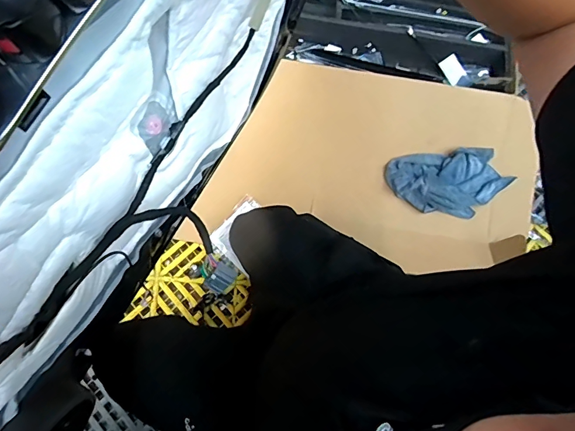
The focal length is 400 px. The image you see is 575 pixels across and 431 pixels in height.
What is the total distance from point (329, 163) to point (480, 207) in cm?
41.3

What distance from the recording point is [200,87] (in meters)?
0.45

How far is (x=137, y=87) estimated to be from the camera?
320mm

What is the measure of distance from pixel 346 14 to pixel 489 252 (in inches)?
30.20

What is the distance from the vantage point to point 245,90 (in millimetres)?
609

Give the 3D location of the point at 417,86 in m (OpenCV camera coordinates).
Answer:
(0.334, -0.336, 1.084)

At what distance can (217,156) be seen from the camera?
25.22 inches

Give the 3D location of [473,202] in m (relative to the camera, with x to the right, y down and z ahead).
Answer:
(0.481, -0.033, 1.106)

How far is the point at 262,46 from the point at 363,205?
2.108 feet

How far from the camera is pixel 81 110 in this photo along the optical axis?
0.879 ft

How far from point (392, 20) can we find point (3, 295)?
122.8cm

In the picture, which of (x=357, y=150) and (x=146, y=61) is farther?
(x=357, y=150)

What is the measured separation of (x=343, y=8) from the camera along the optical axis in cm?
119.0

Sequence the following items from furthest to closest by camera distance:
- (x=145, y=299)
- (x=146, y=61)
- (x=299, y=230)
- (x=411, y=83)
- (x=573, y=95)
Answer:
(x=411, y=83)
(x=145, y=299)
(x=299, y=230)
(x=146, y=61)
(x=573, y=95)

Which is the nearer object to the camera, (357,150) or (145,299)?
(145,299)

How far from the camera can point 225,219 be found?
3.480 feet

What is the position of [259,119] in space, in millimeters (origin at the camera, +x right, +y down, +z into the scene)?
(-75, -256, 1069)

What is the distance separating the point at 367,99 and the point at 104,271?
0.89 meters

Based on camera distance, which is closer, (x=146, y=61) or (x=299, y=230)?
(x=146, y=61)

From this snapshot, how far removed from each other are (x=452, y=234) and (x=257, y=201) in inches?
21.61

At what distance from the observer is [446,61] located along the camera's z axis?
1.20 m

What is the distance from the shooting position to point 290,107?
1.08 m

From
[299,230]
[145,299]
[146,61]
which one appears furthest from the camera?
[145,299]
